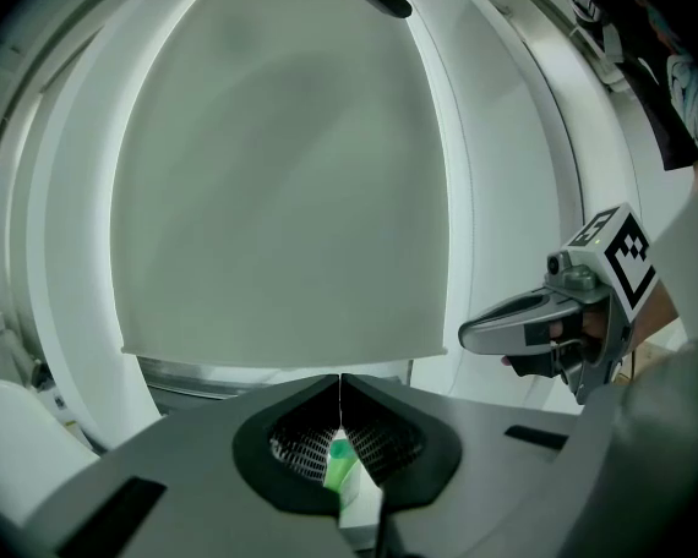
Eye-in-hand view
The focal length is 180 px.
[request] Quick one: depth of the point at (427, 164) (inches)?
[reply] 13.1
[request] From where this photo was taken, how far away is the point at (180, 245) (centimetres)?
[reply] 28.0
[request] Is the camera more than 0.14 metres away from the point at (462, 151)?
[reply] Yes.
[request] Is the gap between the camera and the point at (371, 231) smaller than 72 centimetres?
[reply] Yes.
